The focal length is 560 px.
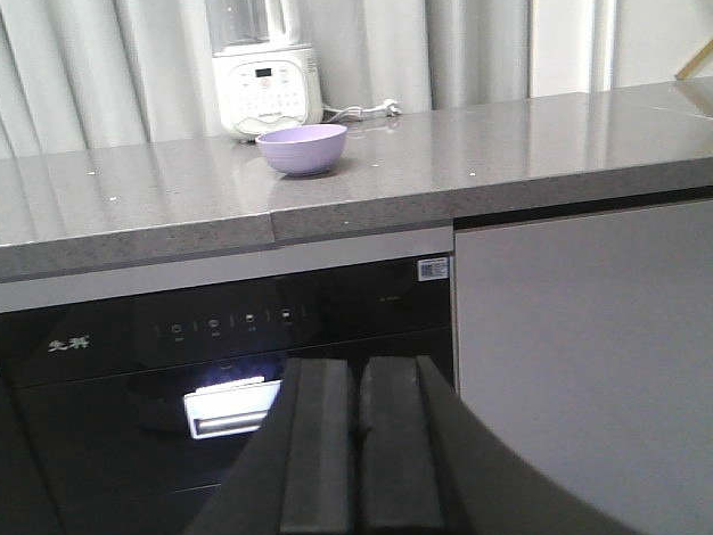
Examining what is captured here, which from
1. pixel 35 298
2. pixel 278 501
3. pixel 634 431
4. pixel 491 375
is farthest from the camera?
pixel 634 431

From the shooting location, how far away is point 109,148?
123.4 cm

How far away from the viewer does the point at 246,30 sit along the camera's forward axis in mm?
1119

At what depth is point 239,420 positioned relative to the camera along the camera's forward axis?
80.3 centimetres

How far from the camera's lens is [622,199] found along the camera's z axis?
733mm

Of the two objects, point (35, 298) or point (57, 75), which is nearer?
point (35, 298)

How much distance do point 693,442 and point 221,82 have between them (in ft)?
3.32

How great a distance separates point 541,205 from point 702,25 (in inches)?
36.18

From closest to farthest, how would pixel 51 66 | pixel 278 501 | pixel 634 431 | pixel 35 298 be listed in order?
pixel 278 501 < pixel 35 298 < pixel 634 431 < pixel 51 66

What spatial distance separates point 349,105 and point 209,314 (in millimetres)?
703

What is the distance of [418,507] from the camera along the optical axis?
7.5cm

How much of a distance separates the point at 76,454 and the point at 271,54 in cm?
73.7

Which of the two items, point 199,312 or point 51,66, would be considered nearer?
point 199,312

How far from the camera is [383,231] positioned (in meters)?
0.71

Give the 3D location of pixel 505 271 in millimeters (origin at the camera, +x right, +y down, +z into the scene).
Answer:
(197, 5, 746)

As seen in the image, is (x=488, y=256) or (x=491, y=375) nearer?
(x=488, y=256)

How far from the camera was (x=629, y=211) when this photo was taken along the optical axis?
0.73m

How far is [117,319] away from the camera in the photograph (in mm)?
730

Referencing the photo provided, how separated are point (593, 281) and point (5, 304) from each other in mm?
759

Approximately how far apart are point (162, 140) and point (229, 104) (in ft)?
0.91

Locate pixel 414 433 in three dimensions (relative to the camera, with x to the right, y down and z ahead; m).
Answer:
(0.009, 0.026, 0.089)

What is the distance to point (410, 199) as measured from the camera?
686 mm

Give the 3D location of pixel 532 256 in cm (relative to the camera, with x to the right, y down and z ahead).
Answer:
(23.1, -1.4, 74.1)
